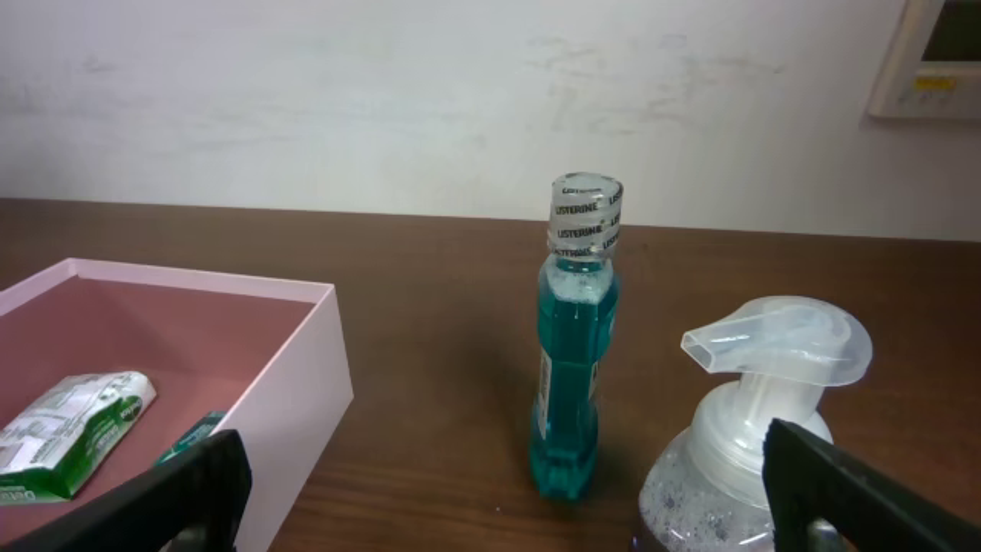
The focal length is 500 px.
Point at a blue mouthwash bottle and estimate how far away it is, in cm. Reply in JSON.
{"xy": [577, 278], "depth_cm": 21.6}
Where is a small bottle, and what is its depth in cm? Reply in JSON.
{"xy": [791, 342], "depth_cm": 13.8}
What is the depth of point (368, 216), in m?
0.636
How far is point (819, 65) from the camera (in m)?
0.497
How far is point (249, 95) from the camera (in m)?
0.582
